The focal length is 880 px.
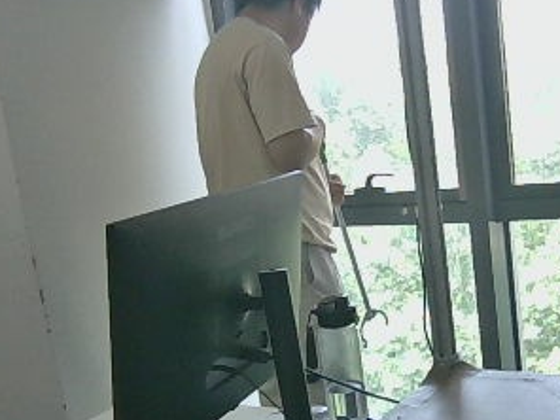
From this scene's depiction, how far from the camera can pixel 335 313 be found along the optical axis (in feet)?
4.850

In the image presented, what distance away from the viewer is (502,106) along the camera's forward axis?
9.387 ft

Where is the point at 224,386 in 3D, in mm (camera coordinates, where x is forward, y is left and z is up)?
(1257, 80, -253)

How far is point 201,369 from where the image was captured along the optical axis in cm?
119.6

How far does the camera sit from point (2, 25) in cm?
246.8

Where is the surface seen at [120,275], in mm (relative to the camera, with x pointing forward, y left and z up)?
(1031, 182, -76)

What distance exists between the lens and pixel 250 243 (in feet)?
4.319

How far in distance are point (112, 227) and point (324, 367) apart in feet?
1.868

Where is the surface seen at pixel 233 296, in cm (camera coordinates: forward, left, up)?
(127.1, 6.6, -12.4)

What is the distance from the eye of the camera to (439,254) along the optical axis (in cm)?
144.2

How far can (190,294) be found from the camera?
3.824ft

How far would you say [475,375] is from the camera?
1383 millimetres

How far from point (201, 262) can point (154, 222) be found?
0.123 m

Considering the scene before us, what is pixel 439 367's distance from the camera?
140.7cm
